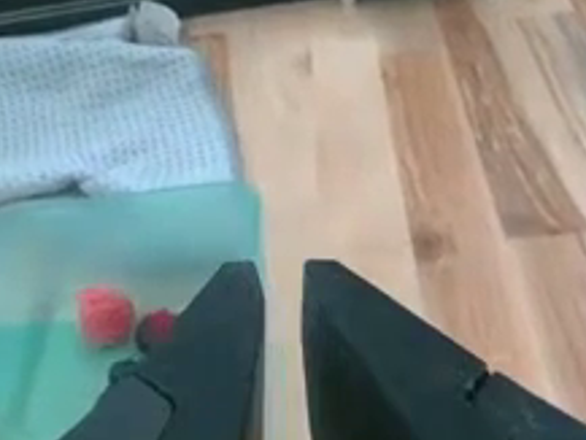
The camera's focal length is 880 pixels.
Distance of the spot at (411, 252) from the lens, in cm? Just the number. 43.8
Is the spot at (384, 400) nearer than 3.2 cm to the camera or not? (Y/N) N
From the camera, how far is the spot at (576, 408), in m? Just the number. 0.360
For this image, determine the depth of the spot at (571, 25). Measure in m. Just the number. 0.582
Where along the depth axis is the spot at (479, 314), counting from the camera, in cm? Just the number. 40.3
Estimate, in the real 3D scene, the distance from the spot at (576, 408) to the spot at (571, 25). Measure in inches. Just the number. 12.1
